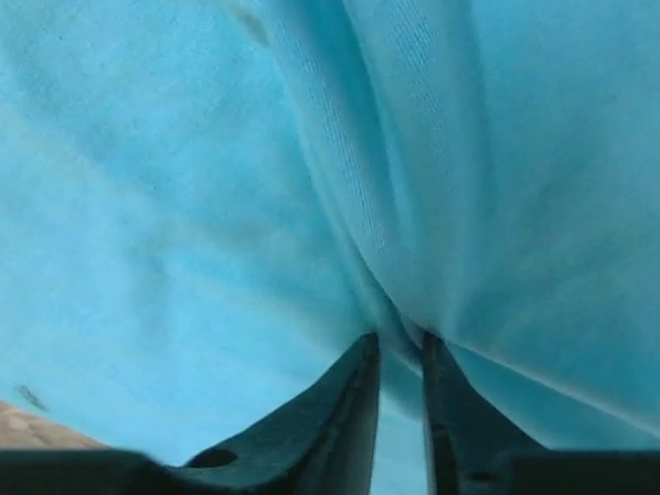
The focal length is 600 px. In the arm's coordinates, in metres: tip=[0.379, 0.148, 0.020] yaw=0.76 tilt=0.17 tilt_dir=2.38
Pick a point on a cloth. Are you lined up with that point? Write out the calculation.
Cloth: at (579, 145)
Going straight down, the gripper lands at: (398, 346)
Gap right in the image ~ 0.037 m
Gap up in the image ~ 0.053 m
Image right, in the arm's axes = (cos(yaw), sin(yaw)) = (cos(0.76), sin(0.76)) = (0.725, 0.689)
Image up, in the arm's axes = (-sin(yaw), cos(yaw)) = (-0.689, 0.725)
Move = gap right * image right + gap up * image up = 0.037 * (0.725, 0.689) + 0.053 * (-0.689, 0.725) = (-0.010, 0.064) m
New position = tip + move = (0.379, 0.148) + (-0.010, 0.064) = (0.369, 0.212) m
Distance to move = sqrt((-0.010)**2 + 0.064**2) = 0.065 m
Lined up (within 0.02 m)? 0.065 >= 0.02, so no
